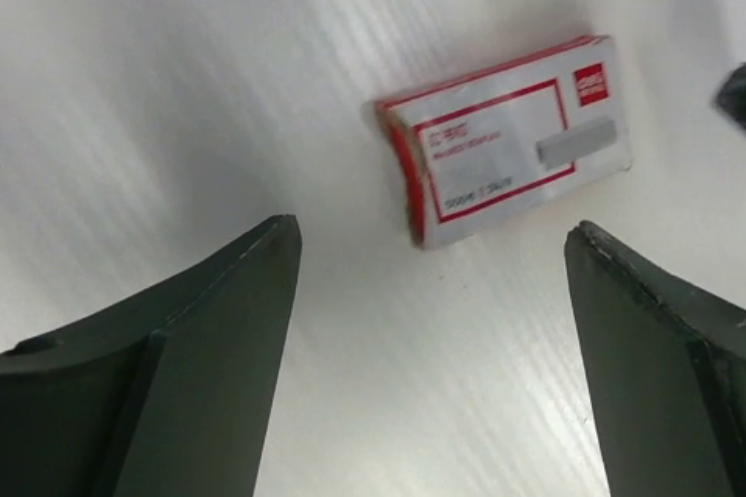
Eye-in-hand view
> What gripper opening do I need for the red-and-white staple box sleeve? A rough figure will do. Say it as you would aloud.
Four centimetres
